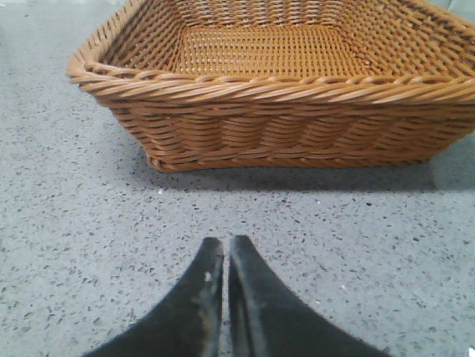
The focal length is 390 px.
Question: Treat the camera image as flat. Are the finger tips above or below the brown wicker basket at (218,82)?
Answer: below

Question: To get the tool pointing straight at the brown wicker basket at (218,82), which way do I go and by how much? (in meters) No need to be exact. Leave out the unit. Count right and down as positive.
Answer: +0.00, -0.05

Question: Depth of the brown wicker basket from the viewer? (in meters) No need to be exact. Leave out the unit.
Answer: 0.17

